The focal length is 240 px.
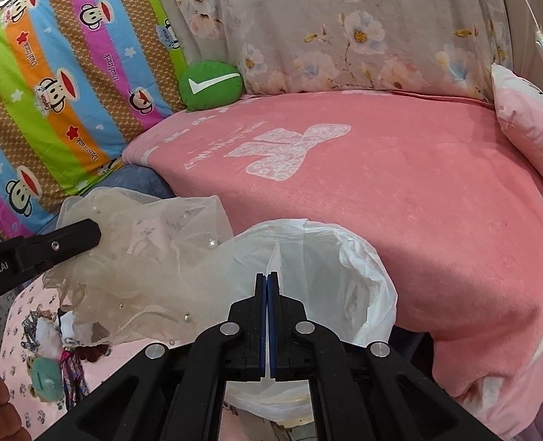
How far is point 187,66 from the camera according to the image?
1.10 metres

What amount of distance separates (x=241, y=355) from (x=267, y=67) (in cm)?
117.2

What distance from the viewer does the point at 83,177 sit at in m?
0.86

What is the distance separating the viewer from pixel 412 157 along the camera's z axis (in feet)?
1.20

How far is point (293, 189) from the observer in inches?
14.93

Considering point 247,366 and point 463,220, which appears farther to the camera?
point 463,220

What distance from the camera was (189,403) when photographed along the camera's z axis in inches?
1.75

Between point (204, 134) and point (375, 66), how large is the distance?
660mm

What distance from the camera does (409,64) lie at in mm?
571

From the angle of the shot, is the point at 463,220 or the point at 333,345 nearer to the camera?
the point at 333,345

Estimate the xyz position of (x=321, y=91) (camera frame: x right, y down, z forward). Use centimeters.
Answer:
(21.8, -55.3, 90.3)

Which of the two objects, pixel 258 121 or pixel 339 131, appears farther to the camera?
pixel 258 121

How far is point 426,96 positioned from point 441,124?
0.28m

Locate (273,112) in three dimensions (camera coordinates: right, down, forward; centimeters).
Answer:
(0.6, -36.9, 76.2)

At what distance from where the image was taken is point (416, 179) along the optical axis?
1.064 ft

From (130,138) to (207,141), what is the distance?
0.63m

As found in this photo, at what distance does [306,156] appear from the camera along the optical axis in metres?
0.45

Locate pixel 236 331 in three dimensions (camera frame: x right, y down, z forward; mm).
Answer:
(-12, 38, 76)

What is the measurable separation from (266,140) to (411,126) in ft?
1.16

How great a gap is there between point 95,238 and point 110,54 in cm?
118.5

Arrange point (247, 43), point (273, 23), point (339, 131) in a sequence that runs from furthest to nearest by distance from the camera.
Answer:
point (247, 43), point (273, 23), point (339, 131)

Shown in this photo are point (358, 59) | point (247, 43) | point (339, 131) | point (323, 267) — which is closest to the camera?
point (323, 267)

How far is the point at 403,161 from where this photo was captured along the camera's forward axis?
0.37 meters
